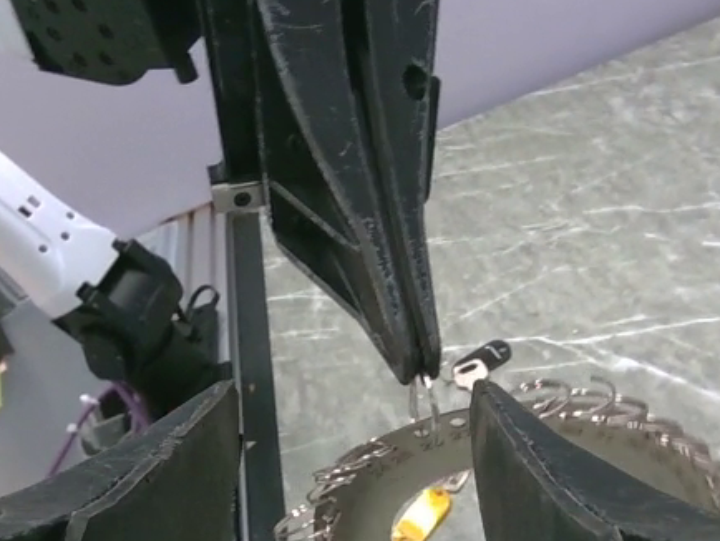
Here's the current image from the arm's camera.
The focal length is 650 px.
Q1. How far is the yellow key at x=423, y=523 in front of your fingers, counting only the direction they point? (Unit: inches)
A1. Still 3.3 in.

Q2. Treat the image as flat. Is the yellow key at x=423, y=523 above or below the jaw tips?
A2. The yellow key at x=423, y=523 appears below the jaw tips in the image.

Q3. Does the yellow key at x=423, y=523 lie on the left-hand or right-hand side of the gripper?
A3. Right for the yellow key at x=423, y=523.

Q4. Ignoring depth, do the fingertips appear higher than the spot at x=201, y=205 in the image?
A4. No.

